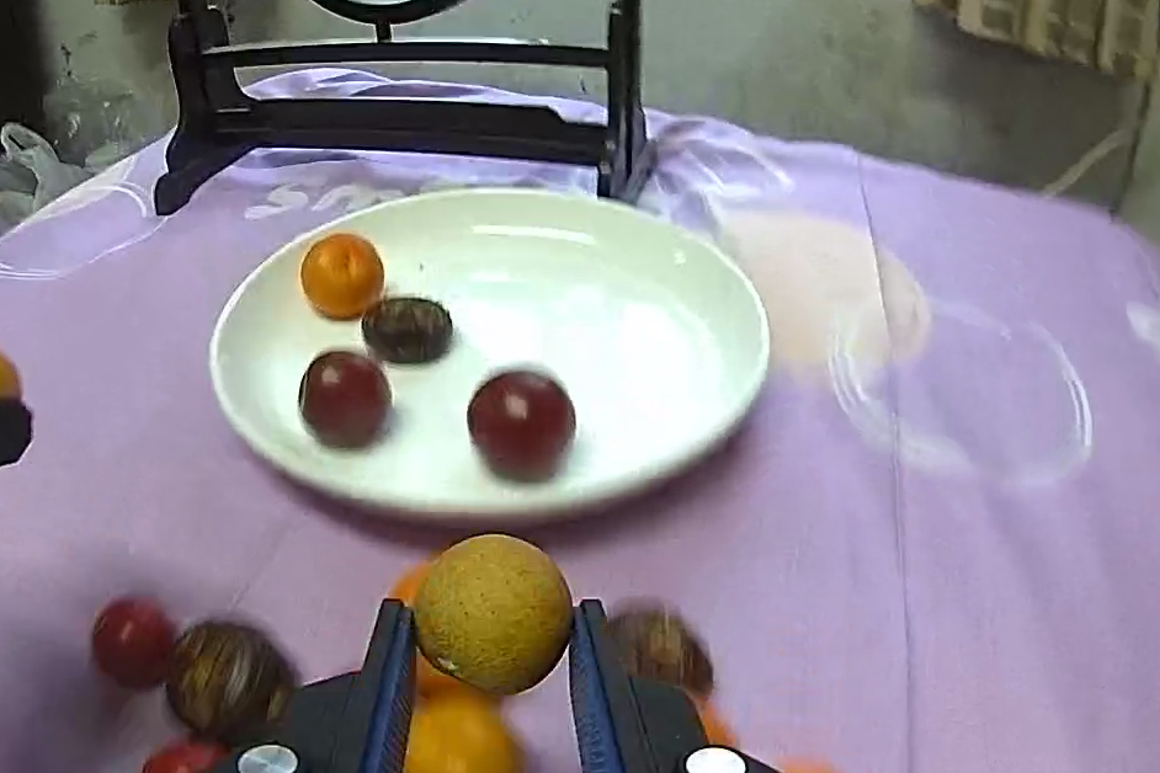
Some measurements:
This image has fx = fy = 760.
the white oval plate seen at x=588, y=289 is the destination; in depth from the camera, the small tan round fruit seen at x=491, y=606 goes farther
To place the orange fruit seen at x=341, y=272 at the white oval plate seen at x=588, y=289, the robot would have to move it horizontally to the right in the image.
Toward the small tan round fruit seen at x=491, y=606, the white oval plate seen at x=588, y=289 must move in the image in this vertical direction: down.
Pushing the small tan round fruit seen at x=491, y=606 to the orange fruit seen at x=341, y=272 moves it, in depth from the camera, farther
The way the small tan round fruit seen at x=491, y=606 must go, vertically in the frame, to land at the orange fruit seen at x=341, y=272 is up.
